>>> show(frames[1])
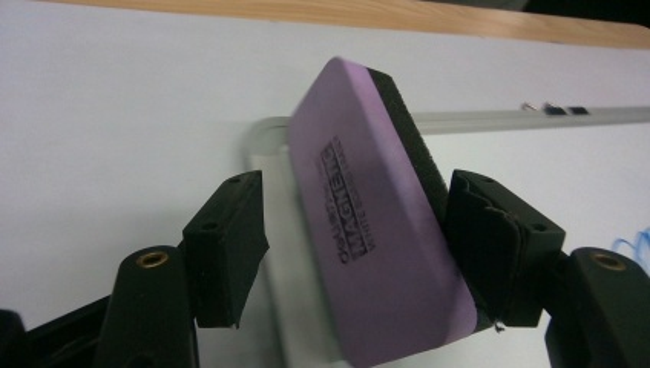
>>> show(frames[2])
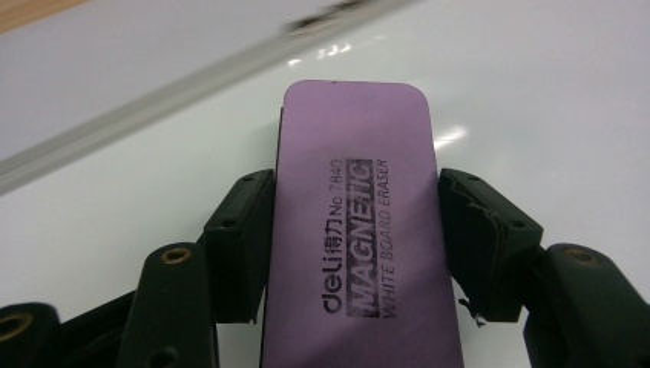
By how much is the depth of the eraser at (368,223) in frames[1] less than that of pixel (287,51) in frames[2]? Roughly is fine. 65 mm
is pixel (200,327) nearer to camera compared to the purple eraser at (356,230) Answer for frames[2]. Yep
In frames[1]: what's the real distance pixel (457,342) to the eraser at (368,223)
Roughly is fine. ~78 mm
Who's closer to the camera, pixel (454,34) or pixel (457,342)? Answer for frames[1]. Pixel (457,342)
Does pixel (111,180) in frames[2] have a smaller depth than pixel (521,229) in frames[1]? Nope
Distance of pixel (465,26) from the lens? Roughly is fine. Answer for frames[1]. ~342 mm
